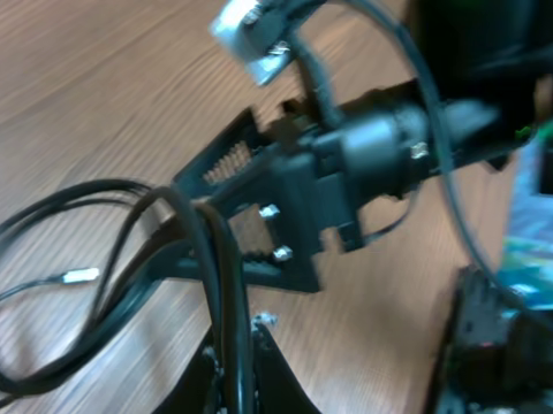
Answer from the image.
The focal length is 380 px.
Of pixel <48, 101> and pixel <448, 32>, which is a longer way from the camera?
pixel <48, 101>
Need depth of pixel <5, 345> from the camera. Give it in m.
0.318 m
For this image, determine the depth of pixel <1, 171>. Give it in m.
0.384 m
Find which of pixel <485, 398> and pixel <166, 129> lies farther from the camera.
pixel <166, 129>
what is distance of pixel <295, 217> to the camera
Give it in m.
0.156 m
